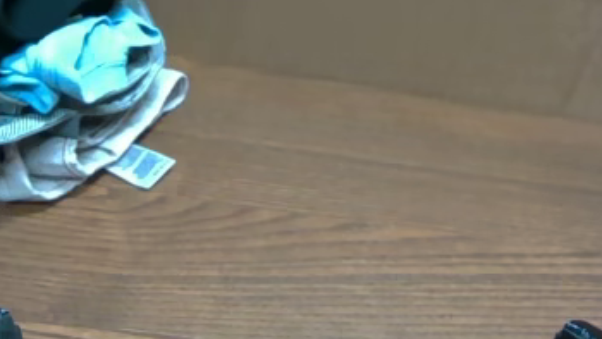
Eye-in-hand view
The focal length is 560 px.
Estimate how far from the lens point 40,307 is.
296 mm.
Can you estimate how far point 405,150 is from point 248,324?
261 mm.
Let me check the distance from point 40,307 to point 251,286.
117 mm.
